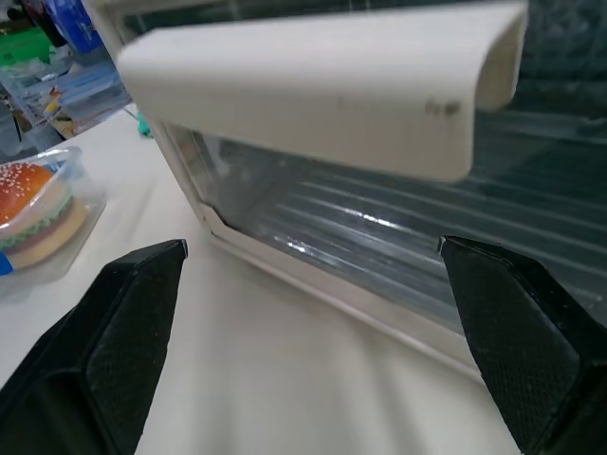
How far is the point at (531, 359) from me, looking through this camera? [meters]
0.066 m
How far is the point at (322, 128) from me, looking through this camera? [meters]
0.098 m
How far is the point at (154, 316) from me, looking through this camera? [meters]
0.079 m
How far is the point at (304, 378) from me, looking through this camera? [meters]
0.204 m
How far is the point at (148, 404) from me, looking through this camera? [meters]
0.074 m
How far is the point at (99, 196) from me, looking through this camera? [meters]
0.452 m
